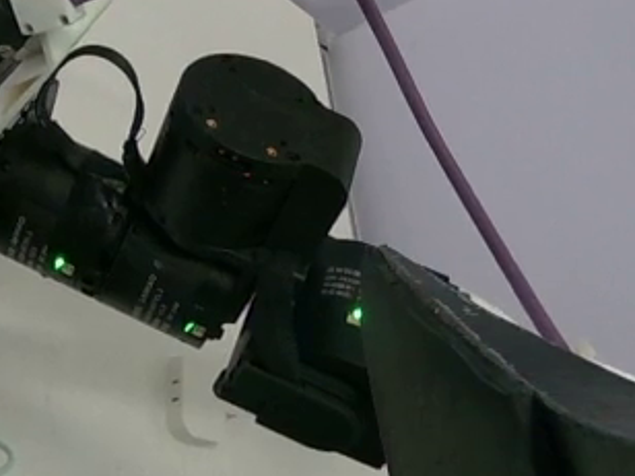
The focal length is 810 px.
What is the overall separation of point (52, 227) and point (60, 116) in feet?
0.960

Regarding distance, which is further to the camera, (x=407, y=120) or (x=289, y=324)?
(x=407, y=120)

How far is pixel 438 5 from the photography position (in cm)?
104.4

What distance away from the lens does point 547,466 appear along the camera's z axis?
0.254 ft

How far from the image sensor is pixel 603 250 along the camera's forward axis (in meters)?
0.887

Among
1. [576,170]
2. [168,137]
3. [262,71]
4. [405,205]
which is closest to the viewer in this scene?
[168,137]

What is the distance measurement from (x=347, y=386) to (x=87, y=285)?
0.111 meters

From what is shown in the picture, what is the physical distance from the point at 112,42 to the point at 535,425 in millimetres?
635

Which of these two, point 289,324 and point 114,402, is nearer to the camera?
point 289,324

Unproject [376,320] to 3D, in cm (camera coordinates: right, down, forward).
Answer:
(1.0, 1.4, 14.4)

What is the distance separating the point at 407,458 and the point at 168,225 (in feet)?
0.631

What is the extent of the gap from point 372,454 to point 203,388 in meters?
0.310

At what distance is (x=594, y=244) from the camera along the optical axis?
0.891 metres

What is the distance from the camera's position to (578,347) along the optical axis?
882 millimetres

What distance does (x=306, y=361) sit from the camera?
318 millimetres

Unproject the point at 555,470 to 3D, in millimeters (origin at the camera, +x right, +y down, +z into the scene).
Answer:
(20, 20, 76)

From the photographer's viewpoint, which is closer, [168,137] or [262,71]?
[168,137]

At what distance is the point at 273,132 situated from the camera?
28.6cm

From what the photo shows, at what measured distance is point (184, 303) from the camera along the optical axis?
1.065 ft

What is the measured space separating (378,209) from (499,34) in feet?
0.843

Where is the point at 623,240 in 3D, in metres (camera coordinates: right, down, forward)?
(0.308, 0.000, 0.877)

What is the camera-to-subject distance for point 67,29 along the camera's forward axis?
0.281 metres

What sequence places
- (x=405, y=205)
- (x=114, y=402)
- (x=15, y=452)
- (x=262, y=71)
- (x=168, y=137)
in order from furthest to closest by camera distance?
1. (x=405, y=205)
2. (x=114, y=402)
3. (x=15, y=452)
4. (x=262, y=71)
5. (x=168, y=137)
